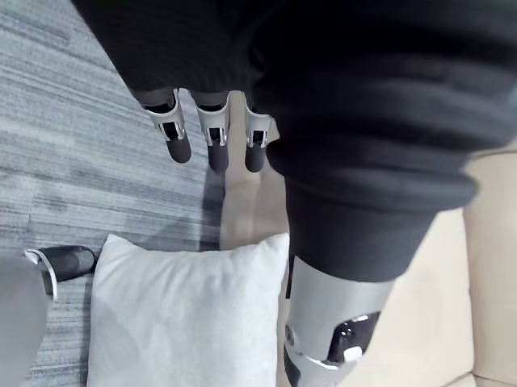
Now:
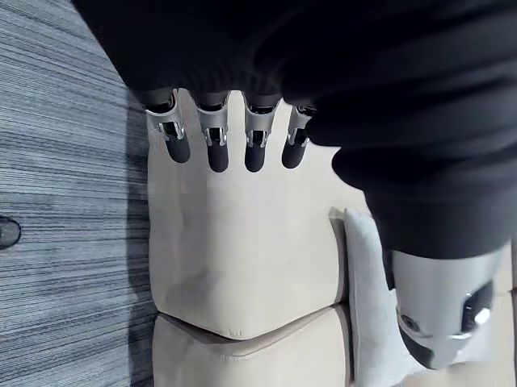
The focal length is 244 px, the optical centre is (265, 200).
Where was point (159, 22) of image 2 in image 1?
on the gripper
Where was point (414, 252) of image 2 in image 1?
on the gripper
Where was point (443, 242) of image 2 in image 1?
on the gripper
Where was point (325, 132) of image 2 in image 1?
on the gripper
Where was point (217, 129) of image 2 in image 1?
on the gripper
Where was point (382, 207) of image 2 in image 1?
on the gripper
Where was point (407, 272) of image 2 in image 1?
on the gripper
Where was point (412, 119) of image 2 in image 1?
on the gripper
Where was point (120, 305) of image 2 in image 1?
hidden
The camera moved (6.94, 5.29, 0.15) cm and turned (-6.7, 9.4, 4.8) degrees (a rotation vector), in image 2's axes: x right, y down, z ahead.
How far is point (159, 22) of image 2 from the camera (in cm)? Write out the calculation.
Match in image 1: it moves with the camera, so can't triangulate
Depth by eye ≈ 6.1 cm
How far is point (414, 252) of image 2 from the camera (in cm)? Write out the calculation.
Match in image 1: it moves with the camera, so can't triangulate
Depth by eye ≈ 8.1 cm
